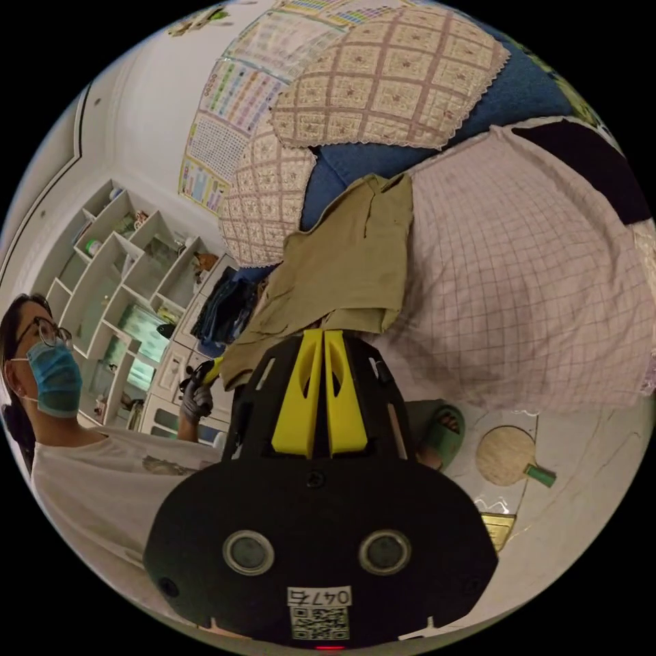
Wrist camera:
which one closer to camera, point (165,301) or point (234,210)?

Point (234,210).

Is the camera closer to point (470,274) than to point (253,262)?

Yes.

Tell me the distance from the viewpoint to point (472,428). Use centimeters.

64.2 cm.

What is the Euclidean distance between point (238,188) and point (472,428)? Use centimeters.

201.3 cm.

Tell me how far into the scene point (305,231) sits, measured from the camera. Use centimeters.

108.9 cm.

